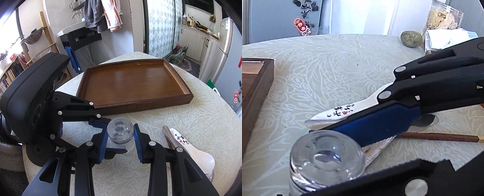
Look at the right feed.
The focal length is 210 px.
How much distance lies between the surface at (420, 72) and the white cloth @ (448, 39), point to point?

The distance is about 16.9 inches.

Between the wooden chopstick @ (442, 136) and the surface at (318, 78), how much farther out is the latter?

The gap is 1.4 inches.

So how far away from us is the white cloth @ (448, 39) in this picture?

Looks like 18.7 inches.

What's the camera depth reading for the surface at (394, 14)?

The camera is 38.1 inches from the surface at (394, 14).

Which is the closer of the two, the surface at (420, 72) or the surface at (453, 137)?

The surface at (420, 72), I think.

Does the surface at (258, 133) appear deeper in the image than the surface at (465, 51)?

yes

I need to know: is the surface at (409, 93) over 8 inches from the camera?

no

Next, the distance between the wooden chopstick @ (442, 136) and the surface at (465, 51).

They're about 5.7 inches apart.

